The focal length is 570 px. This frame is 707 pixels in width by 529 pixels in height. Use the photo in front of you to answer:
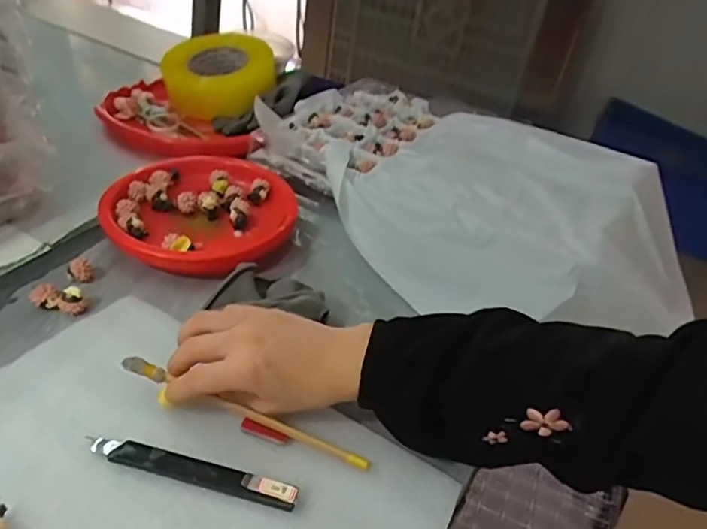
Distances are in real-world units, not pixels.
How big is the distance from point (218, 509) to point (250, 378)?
81mm

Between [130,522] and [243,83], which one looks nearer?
[130,522]

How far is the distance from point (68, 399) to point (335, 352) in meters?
0.192

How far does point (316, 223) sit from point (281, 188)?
0.223 ft

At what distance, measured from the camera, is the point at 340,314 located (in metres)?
0.512

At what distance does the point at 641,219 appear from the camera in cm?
60.1

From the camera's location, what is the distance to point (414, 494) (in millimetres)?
368

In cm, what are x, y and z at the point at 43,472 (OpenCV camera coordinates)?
(-19.2, 12.9, 35.2)

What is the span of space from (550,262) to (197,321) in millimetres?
300

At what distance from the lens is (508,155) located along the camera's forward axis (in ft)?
2.102

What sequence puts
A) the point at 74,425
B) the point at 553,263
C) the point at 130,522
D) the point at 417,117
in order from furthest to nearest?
the point at 417,117, the point at 553,263, the point at 74,425, the point at 130,522

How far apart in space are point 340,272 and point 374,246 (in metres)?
0.042

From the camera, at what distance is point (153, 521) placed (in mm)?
336

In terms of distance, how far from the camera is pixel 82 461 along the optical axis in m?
0.360

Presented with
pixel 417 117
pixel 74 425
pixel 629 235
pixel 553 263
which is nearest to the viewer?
pixel 74 425

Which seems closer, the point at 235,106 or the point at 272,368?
the point at 272,368

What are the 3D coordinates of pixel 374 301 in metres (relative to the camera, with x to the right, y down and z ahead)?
(0.019, 0.035, 0.528)

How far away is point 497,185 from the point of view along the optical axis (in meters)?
0.585

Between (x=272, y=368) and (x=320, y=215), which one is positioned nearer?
(x=272, y=368)

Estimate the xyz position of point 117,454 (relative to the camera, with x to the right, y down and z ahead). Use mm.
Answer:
(-149, 121, 358)

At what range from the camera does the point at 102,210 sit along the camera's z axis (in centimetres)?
53.3

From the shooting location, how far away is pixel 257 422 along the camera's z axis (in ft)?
1.266

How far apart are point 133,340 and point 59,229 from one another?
0.628 ft
